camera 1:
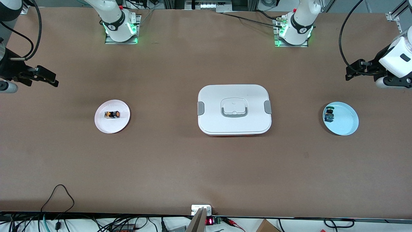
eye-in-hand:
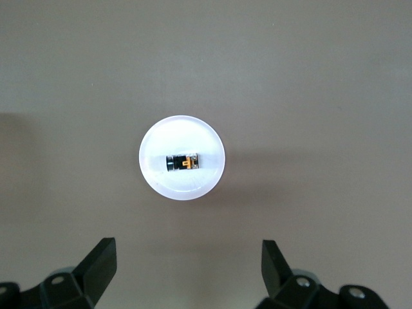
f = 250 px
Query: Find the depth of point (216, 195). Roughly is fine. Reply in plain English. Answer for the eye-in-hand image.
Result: Close to 57 centimeters.
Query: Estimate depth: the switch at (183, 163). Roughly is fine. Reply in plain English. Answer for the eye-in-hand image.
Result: It's roughly 52 centimeters from the lens.
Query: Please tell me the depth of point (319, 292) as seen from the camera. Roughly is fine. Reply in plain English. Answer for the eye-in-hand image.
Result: The depth is 10 centimeters.
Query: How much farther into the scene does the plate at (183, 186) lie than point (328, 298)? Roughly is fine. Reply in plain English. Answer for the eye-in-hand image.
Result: Depth difference is 46 centimeters.
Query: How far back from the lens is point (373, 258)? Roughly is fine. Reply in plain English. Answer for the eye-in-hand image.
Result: About 58 centimeters from the camera.
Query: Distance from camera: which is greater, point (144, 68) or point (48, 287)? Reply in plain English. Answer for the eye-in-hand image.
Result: Point (144, 68), I'd say.
